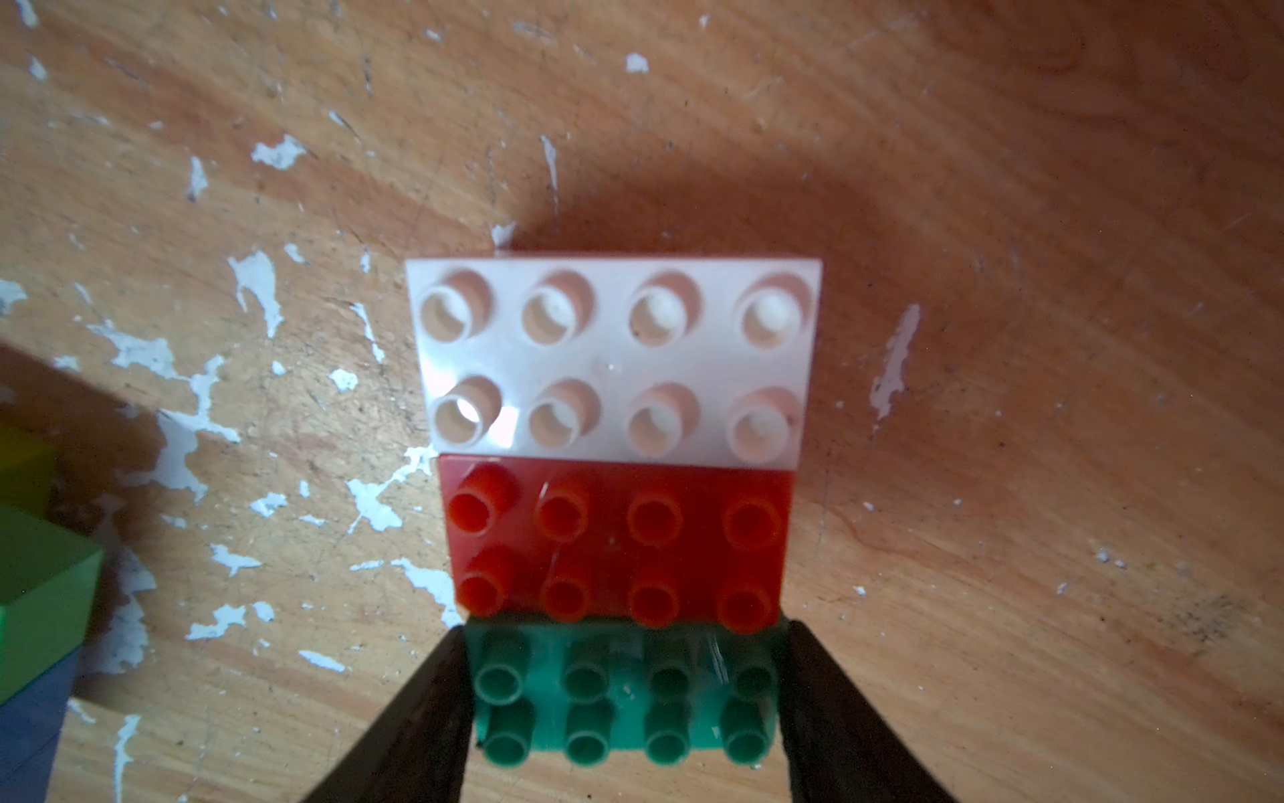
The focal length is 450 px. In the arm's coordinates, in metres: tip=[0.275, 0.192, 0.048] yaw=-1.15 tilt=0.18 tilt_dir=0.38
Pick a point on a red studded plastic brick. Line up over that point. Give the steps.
Red studded plastic brick: pixel (675, 561)
Where the gripper would land: (632, 649)
Offset right in the picture: about 0.007 m
Offset up in the picture: about 0.024 m
Picture right, in the arm's axes = (cos(yaw), sin(yaw)) = (cos(-1.15), sin(-1.15)) = (0.408, -0.913)
Picture up, in the arm's axes = (-sin(yaw), cos(yaw)) = (0.913, 0.408)
Move = offset right * picture right + offset up * picture up = 0.007 * (0.408, -0.913) + 0.024 * (0.913, 0.408) = (0.025, 0.003) m
Goal = tip + move = (0.275, 0.192) + (0.025, 0.003) = (0.300, 0.195) m
Length of the move = sqrt(0.025^2 + 0.003^2) = 0.025 m
Lined up before moving (within 0.02 m)? 0.025 >= 0.02, so no
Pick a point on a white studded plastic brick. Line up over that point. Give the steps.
White studded plastic brick: pixel (586, 358)
Where the gripper would land: (632, 649)
Offset right in the picture: about -0.008 m
Offset up in the picture: about 0.060 m
Picture right, in the arm's axes = (cos(yaw), sin(yaw)) = (cos(-1.15), sin(-1.15)) = (0.408, -0.913)
Picture up, in the arm's axes = (-sin(yaw), cos(yaw)) = (0.913, 0.408)
Move = offset right * picture right + offset up * picture up = -0.008 * (0.408, -0.913) + 0.060 * (0.913, 0.408) = (0.052, 0.032) m
Goal = tip + move = (0.275, 0.192) + (0.052, 0.032) = (0.327, 0.224) m
Length of the move = sqrt(0.052^2 + 0.032^2) = 0.061 m
Lined up before moving (within 0.02 m)? 0.061 >= 0.02, so no
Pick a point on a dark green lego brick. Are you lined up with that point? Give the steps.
Dark green lego brick: pixel (595, 687)
Where the gripper would land: (632, 649)
Offset right in the picture: about -0.007 m
Offset up in the picture: about 0.001 m
Picture right, in the arm's axes = (cos(yaw), sin(yaw)) = (cos(-1.15), sin(-1.15)) = (0.408, -0.913)
Picture up, in the arm's axes = (-sin(yaw), cos(yaw)) = (0.913, 0.408)
Move = offset right * picture right + offset up * picture up = -0.007 * (0.408, -0.913) + 0.001 * (0.913, 0.408) = (-0.002, 0.007) m
Goal = tip + move = (0.275, 0.192) + (-0.002, 0.007) = (0.273, 0.199) m
Length of the move = sqrt((-0.002)^2 + 0.007^2) = 0.007 m
Lined up (within 0.02 m)? 0.007 < 0.02, so yes
